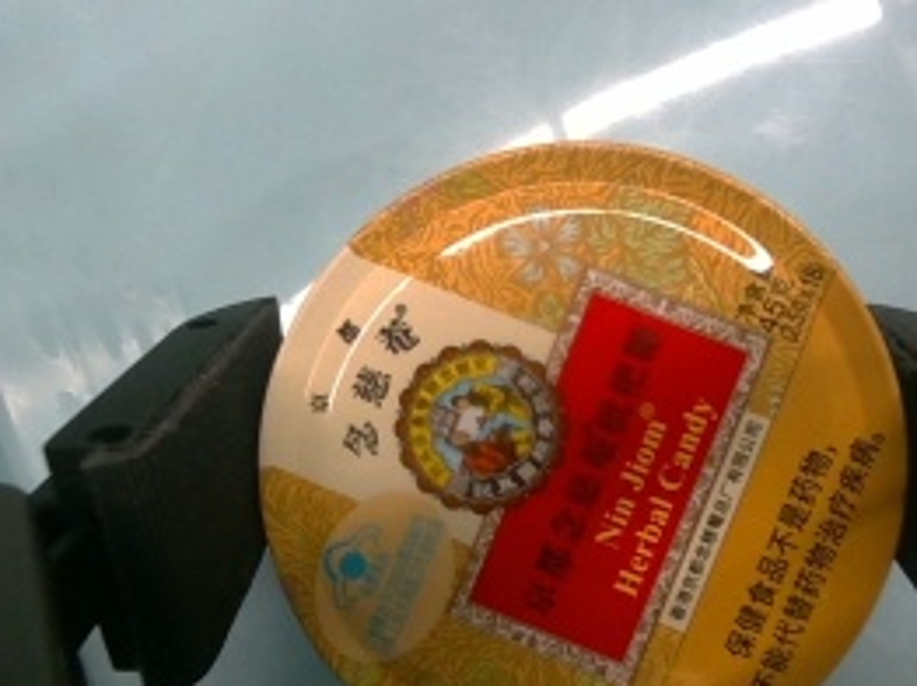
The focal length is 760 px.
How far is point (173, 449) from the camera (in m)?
0.069
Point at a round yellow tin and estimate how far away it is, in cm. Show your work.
Location: (582, 432)
Edges: (260, 465), (904, 465)
Apparent size = 904 - 260 = 644 px
True size ~ 6.5 cm
Distance from the camera = focal length * true size / apparent size = 760 * 6.5 / 644 = 7.7 cm
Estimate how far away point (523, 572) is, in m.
0.075
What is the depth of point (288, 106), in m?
0.105
